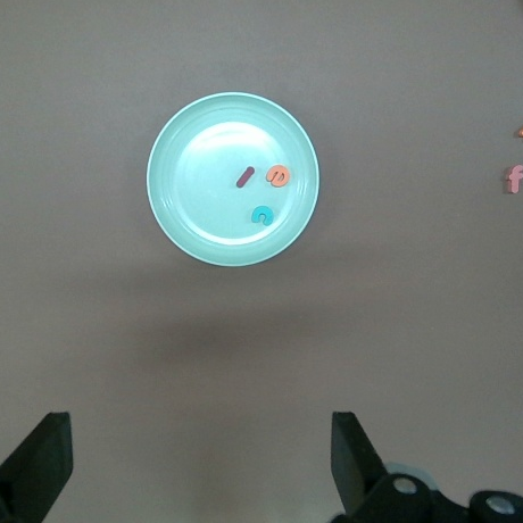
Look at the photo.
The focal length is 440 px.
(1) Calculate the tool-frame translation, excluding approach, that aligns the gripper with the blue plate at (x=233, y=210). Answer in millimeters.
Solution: Right by 13 millimeters, up by 83 millimeters.
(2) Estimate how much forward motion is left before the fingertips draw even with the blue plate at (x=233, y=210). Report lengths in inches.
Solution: About 14.8 inches.
